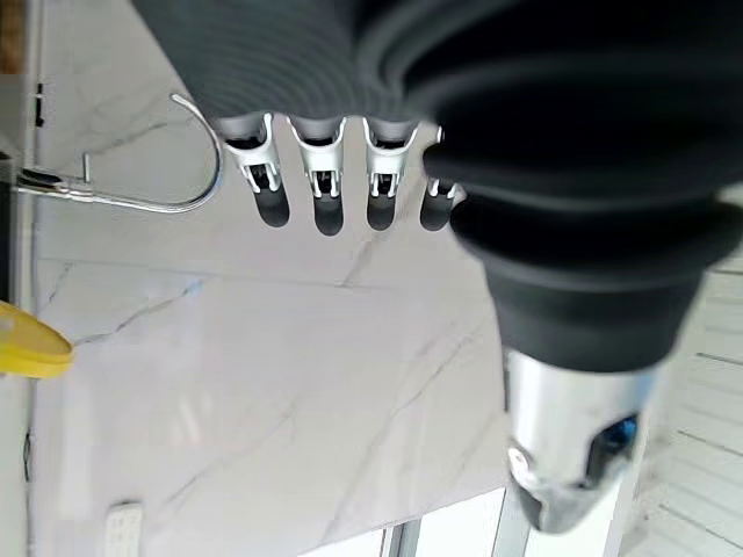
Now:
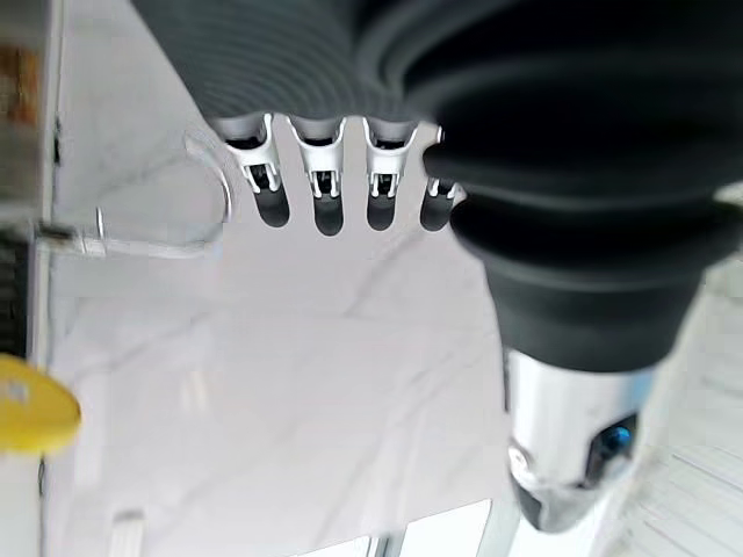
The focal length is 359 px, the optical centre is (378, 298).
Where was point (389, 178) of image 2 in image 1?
on the gripper
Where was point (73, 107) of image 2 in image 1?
[58, 66]
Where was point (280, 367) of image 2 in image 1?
[279, 341]
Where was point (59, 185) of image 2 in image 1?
[41, 146]
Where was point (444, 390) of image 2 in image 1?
[446, 367]
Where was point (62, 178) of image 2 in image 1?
[44, 138]
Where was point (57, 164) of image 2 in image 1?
[39, 126]
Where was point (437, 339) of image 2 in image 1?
[435, 313]
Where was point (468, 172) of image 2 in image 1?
on the gripper
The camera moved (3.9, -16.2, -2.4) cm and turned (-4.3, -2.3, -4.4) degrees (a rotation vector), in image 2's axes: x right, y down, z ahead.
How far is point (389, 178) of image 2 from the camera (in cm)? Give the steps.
Match in image 1: it moves with the camera, so can't triangulate
Depth by eye ≈ 14.5 cm
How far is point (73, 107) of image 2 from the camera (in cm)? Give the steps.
Match in image 1: (58, 66)
Lens distortion: small
With the camera's turn undone = (58, 66) rotated by (4.3, 2.3, 4.4) degrees = (86, 10)
Disparity in y = 10 − 107 = -97 px
Pixels from centre = 10 − 298 = -288 px
Depth = (focal length × move down − pixels from centre × move ahead) / disparity = (359 × (-16.2) − (-288) × (-2.4)) / (-97) = (-5815.8 − 691.2) / (-97) = -6507 / (-97) = 67.1 cm
